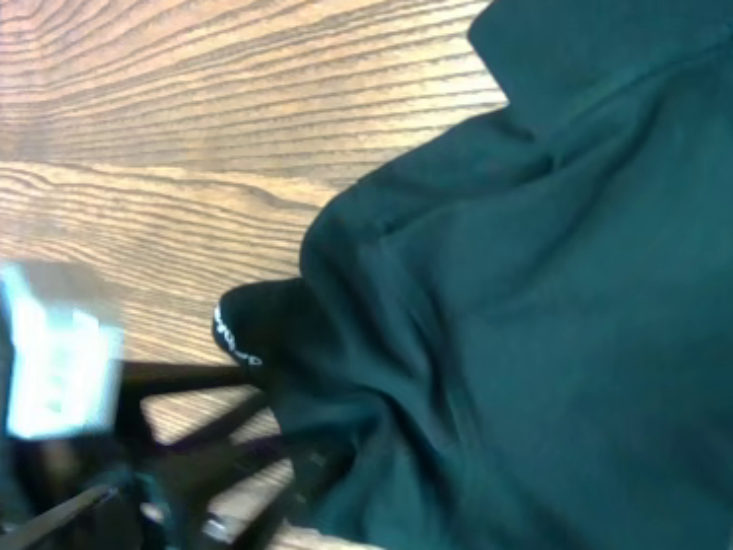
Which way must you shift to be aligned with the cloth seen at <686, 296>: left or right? The side of the gripper that the cloth seen at <686, 296> is on is the right.
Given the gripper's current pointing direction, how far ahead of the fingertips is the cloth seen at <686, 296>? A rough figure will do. Looking down the gripper's axis, the fingertips are behind the cloth seen at <686, 296> by 14 cm.
